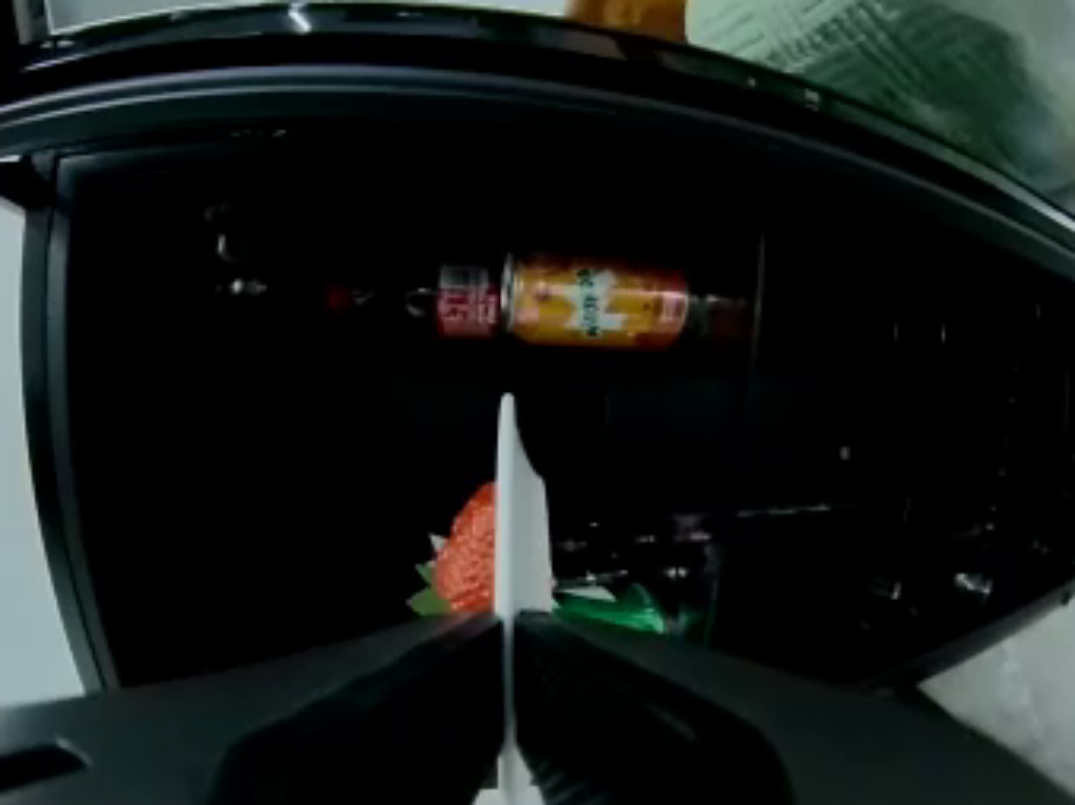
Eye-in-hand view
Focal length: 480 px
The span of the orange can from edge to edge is 1.9 inches.
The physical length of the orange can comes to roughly 4.4 inches.
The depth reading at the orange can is 10.7 inches.
